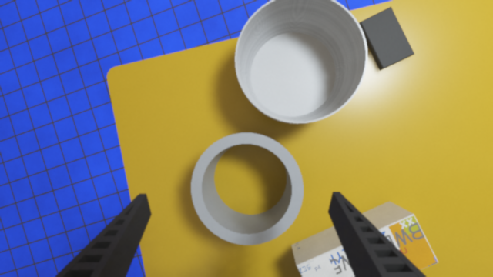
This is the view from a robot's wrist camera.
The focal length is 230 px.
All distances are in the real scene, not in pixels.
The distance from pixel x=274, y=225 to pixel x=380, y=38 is 20 cm.
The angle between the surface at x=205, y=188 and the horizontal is 89°.
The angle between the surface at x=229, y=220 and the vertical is 0°.
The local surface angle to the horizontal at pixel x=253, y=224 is 90°.
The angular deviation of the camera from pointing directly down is 5°.
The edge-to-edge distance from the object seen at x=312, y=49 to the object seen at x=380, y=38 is 3 cm.
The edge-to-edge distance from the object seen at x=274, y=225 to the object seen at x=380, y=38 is 12 cm.
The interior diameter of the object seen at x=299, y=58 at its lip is 10 cm.
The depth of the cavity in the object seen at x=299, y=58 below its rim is 5 cm.
